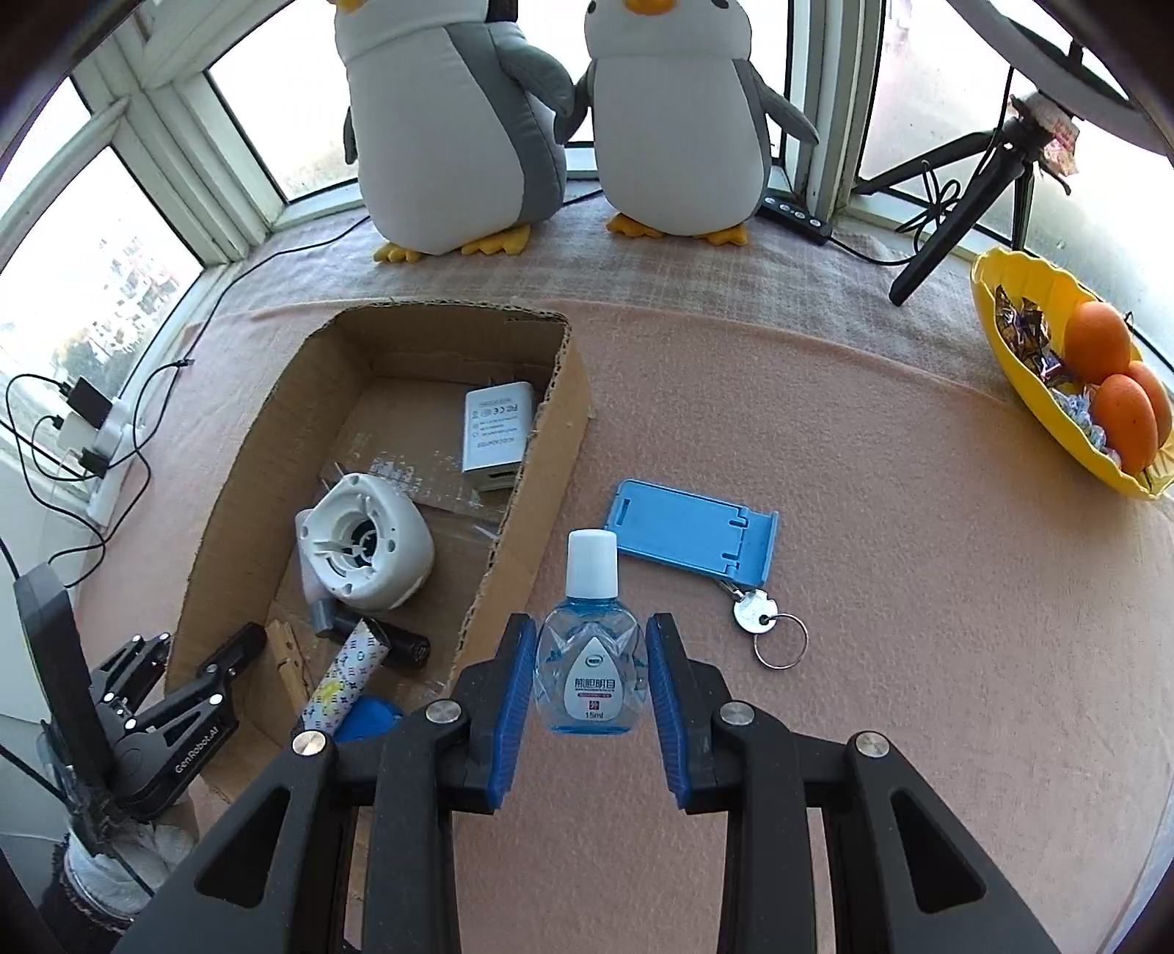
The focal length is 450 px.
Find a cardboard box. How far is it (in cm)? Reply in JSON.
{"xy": [373, 392], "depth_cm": 26.4}
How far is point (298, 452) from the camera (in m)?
0.23
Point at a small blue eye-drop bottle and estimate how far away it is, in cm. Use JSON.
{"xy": [593, 660], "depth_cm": 10.7}
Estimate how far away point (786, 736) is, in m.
0.07
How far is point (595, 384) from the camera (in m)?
0.25
